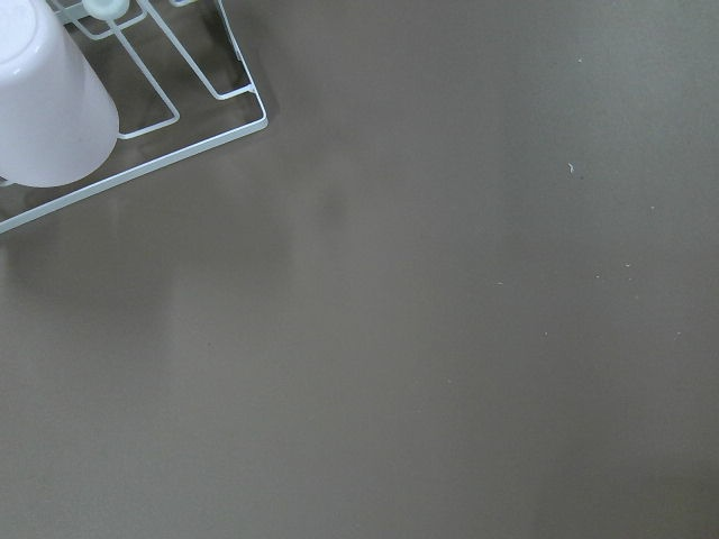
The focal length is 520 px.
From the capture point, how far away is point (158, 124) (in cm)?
36.8

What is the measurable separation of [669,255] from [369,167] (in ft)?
0.774

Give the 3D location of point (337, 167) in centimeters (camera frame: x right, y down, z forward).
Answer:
(-1.7, -7.7, 38.3)

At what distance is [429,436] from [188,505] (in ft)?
0.564

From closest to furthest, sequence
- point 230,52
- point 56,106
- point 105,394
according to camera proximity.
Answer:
point 56,106 → point 105,394 → point 230,52

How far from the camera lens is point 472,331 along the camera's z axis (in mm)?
378

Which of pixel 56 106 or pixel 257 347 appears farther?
pixel 257 347

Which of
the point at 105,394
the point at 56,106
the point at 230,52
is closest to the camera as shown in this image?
the point at 56,106

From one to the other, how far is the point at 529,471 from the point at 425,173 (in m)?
0.227

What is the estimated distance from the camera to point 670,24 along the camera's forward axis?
41.3 cm

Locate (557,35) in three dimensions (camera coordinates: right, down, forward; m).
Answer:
(0.153, -0.184, 0.405)

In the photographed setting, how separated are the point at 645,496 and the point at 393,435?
188 millimetres

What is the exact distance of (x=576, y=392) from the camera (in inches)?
14.94

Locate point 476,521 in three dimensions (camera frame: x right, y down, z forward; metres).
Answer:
(0.082, 0.175, 0.366)

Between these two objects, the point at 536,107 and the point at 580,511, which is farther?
the point at 536,107

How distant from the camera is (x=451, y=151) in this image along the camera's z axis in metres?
0.390

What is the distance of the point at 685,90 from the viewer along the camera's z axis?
16.06 inches

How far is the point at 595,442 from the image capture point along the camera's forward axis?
0.377m

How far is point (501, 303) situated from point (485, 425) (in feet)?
0.287

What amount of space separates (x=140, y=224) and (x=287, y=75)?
15.1cm

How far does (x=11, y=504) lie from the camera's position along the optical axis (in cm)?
34.7

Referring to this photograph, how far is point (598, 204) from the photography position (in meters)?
0.394

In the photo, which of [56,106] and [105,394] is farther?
[105,394]
